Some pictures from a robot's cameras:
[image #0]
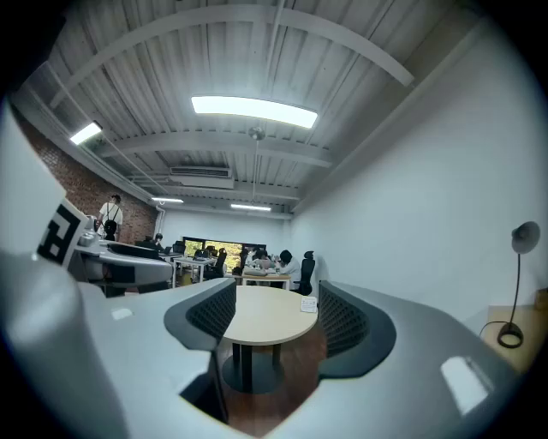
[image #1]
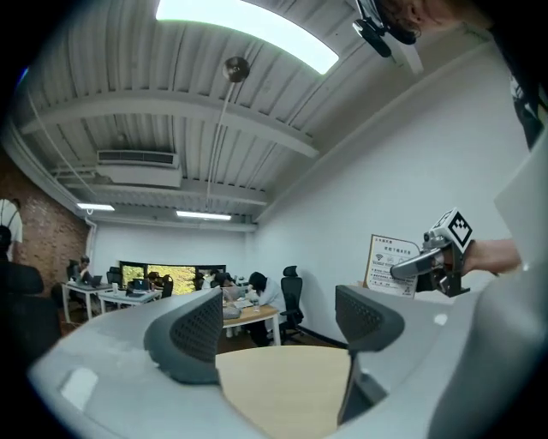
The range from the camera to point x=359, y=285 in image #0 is 4.6 ft.
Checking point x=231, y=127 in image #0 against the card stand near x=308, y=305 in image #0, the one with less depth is the card stand near x=308, y=305 in image #0.
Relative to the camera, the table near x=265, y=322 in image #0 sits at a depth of 2.2 ft.
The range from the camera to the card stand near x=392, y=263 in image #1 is 0.6 ft.
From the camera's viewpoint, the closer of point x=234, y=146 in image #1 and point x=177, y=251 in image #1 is point x=234, y=146 in image #1.
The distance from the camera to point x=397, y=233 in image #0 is 3.3 ft.
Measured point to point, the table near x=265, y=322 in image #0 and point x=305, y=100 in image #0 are 7.3 ft apart.
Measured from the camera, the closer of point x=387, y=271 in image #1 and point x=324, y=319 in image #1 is point x=387, y=271 in image #1.
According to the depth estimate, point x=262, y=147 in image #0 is 5.9 ft from the camera.
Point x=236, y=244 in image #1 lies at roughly 13.6 ft from the camera.
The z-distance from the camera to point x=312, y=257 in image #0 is 8.3 ft.
